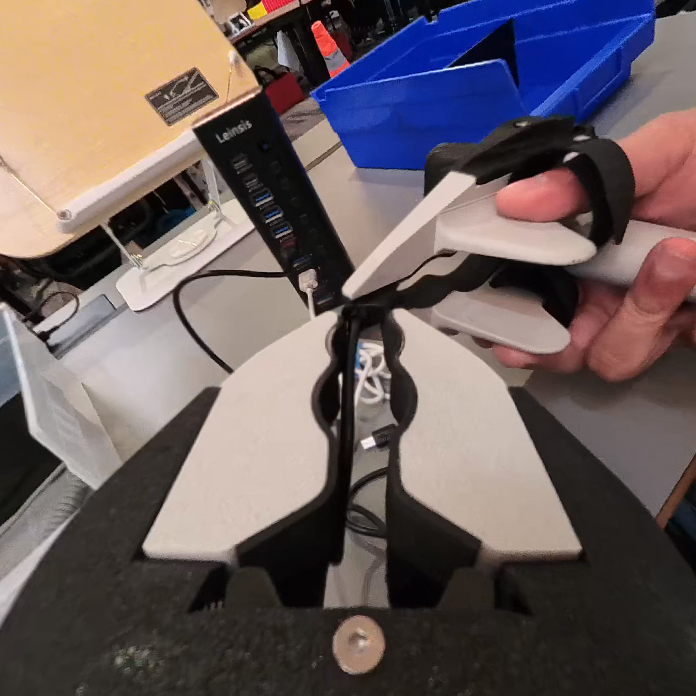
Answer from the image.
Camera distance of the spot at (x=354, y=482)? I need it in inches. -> The distance from the camera to the spot at (x=354, y=482) is 9.6 inches.
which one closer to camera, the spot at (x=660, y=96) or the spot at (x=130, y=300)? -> Of the spot at (x=660, y=96) and the spot at (x=130, y=300), the lower depth value goes to the spot at (x=660, y=96).
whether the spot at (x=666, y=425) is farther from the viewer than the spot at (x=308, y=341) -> Yes
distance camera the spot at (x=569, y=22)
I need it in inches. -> Measured from the camera, the spot at (x=569, y=22) is 17.6 inches away.
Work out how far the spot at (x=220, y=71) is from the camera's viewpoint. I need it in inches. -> In camera coordinates, the spot at (x=220, y=71) has a depth of 19.8 inches.
